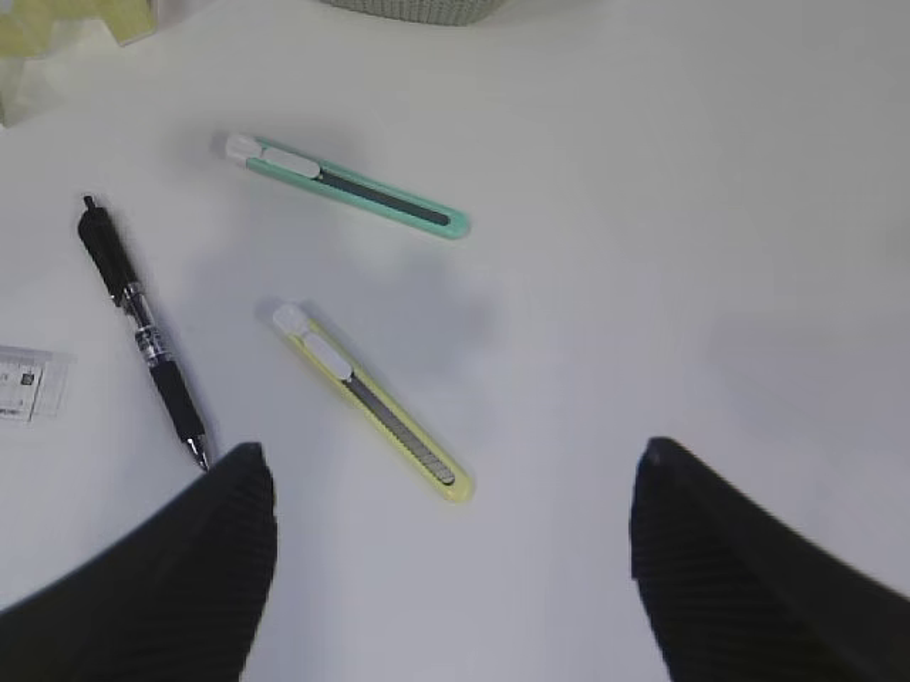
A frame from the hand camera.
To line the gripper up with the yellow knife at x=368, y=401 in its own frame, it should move 3.6 centimetres to the left and 10.4 centimetres down.
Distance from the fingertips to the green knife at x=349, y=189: 26.0 centimetres.
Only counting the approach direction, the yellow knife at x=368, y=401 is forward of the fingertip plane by 18.9 centimetres.
